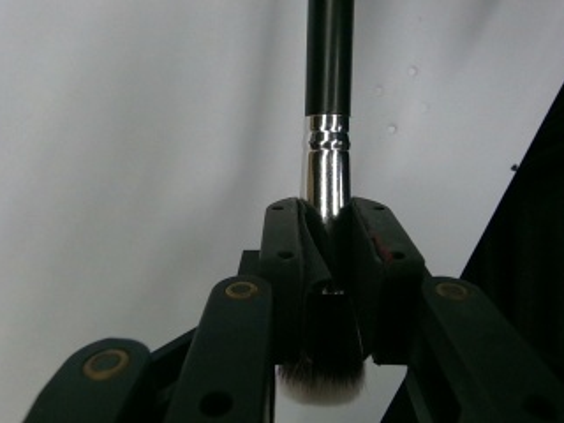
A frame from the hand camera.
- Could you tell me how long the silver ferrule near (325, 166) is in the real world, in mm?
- It comes to about 25 mm.
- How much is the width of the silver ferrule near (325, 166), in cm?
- About 1.0 cm, judging by the image.
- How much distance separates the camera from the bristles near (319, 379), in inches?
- Around 3.3 in.
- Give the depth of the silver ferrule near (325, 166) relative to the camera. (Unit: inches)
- Depth: 3.3 in.
